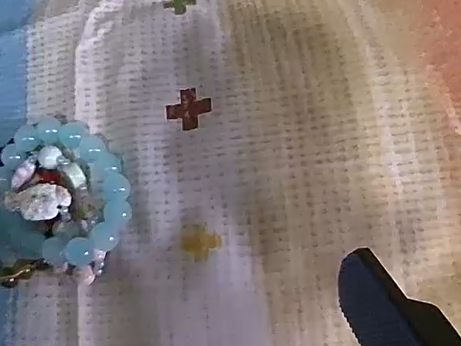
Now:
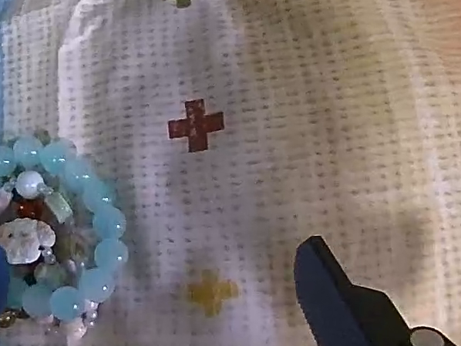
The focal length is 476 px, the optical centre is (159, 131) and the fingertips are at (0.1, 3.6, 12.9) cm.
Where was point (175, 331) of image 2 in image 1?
[169, 276]
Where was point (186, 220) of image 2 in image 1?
[179, 185]
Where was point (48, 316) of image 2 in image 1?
[63, 263]
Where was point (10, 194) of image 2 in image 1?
[33, 165]
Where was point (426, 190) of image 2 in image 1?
[381, 161]
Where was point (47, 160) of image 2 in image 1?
[65, 137]
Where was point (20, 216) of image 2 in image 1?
[41, 182]
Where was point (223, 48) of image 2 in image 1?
[212, 47]
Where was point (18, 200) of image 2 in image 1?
[40, 170]
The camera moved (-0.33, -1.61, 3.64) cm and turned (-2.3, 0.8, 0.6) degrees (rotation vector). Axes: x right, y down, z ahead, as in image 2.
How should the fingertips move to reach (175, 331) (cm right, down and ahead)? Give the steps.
Match in image 1: (169, 276)
Lens distortion: too large to triangulate
Depth ~ 14.5 cm
Right of the camera ~ 0.5 cm
Down from the camera ~ 6.5 cm
Offset = (right, down, depth) - fingertips = (0.5, 6.5, 14.5) - (0.1, 3.6, 12.9) = (0.4, 2.9, 1.6) cm
Is that point where the fingertips would close? no
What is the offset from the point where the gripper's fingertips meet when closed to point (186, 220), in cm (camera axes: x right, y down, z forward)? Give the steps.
Match in image 1: (179, 185)
Lens distortion: small
Corrected for the turn = (179, 185) rotated by (2.3, -0.8, -0.6) degrees = (173, 166)
Disparity in y = 166 - 220 = -54 px
Pixels from centre = 166 - 131 = 35 px
Depth = (focal length * move down - pixels from centre * move ahead) / disparity = (476 * (-1.61) - 35 * 3.64) / (-54) = (-766.36 - 127.4) / (-54) = -893.76 / (-54) = 16.6 cm
Right of the camera = (x - centre x) * depth / focal length = (186 - 159) * 16.6 / 476 = 0.9 cm
Down from the camera = (y - centre y) * depth / focal length = (220 - 131) * 16.6 / 476 = 3.1 cm
Offset = (right, down, depth) - fingertips = (0.9, 3.1, 16.6) - (0.1, 3.6, 12.9) = (0.8, -0.5, 3.7) cm
Is that point where the fingertips would close? no
